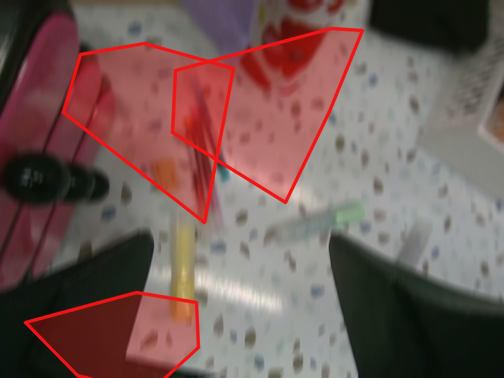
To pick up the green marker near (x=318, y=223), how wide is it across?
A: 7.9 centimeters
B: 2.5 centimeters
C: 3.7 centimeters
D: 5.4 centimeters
B

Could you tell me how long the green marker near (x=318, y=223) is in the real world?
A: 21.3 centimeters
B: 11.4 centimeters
B

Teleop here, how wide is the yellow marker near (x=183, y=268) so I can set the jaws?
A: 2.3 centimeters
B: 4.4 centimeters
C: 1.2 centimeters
A

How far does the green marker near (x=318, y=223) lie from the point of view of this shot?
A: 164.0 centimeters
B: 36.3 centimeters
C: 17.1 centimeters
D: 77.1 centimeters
B

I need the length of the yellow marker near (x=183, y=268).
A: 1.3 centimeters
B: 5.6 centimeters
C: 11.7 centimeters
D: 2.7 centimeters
C

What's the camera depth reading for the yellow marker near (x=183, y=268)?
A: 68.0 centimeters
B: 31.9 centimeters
B

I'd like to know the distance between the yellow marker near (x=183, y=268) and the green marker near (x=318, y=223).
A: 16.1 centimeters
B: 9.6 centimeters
A

